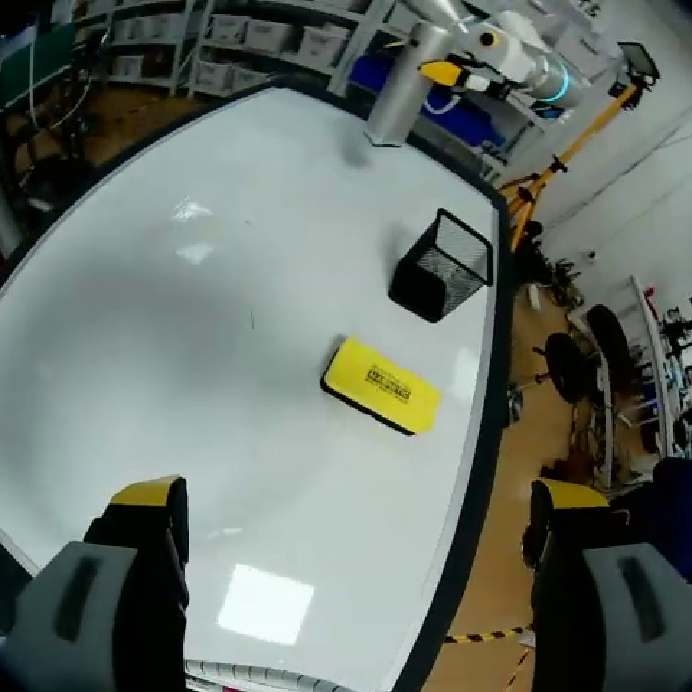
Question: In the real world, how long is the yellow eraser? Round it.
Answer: 11 centimetres

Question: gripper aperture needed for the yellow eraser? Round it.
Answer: 5 centimetres

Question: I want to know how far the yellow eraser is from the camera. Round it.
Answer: 27 centimetres

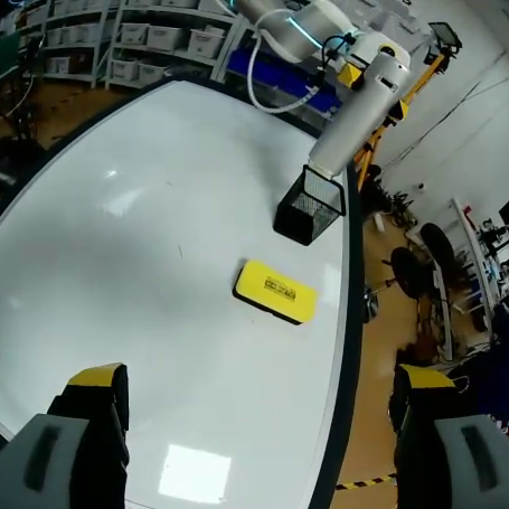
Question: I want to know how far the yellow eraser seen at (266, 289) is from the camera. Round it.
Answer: 30 centimetres

